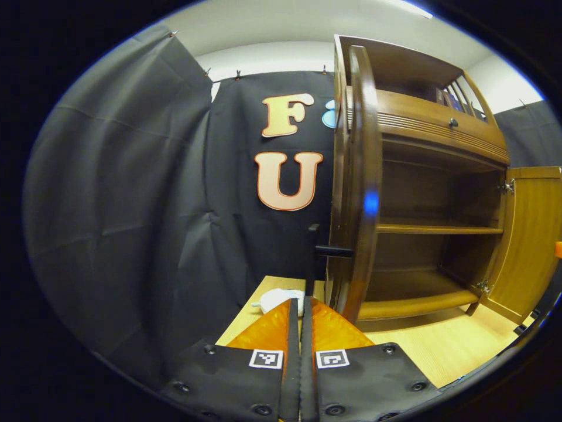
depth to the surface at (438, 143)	0.29 metres.
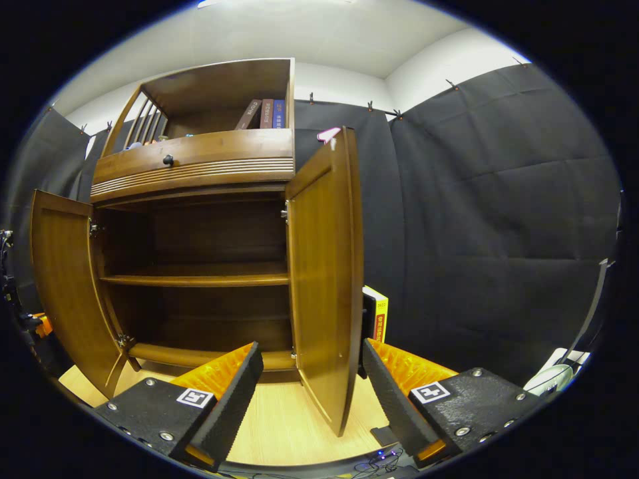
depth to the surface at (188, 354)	0.48 metres.
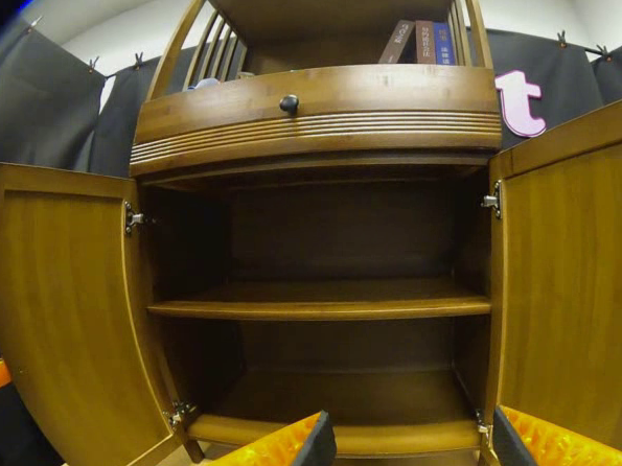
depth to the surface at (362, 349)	0.81 metres.
